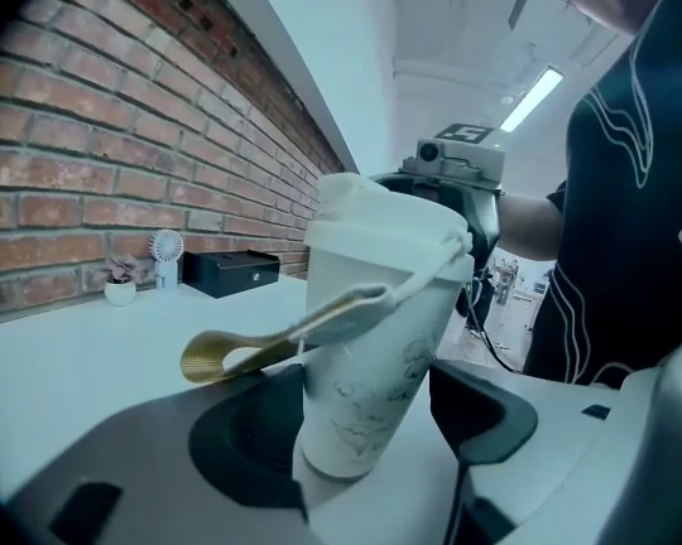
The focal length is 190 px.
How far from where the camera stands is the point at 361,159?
1212mm

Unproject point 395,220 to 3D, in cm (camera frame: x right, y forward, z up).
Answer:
(1.8, 5.9, 1.7)

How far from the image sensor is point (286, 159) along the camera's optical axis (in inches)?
27.57

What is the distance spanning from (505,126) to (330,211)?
126.42 inches

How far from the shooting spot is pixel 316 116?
0.681 m

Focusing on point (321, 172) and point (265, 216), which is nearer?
point (265, 216)

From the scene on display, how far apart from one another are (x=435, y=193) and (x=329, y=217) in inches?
5.52

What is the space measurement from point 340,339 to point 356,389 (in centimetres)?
2.5

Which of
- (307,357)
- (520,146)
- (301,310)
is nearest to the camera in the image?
(307,357)

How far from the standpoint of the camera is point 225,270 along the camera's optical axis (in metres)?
0.396

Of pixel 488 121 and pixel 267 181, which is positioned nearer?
pixel 267 181

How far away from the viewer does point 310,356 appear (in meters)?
0.080

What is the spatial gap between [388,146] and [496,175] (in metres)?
2.658

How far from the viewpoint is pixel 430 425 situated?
16.1 centimetres

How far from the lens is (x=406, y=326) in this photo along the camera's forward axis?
61 mm

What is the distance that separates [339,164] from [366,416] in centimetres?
139.5

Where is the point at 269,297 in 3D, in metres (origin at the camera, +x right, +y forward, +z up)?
(-0.182, 0.475, -0.062)

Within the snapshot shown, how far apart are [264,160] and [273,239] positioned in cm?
30.6

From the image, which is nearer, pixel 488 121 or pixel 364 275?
pixel 364 275

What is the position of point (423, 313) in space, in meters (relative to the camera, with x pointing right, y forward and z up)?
(0.028, 0.061, -0.014)

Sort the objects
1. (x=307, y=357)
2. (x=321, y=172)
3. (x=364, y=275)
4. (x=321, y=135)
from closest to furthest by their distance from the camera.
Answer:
(x=364, y=275) → (x=307, y=357) → (x=321, y=135) → (x=321, y=172)

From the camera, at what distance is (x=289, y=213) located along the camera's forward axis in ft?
2.777

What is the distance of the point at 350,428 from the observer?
77 millimetres
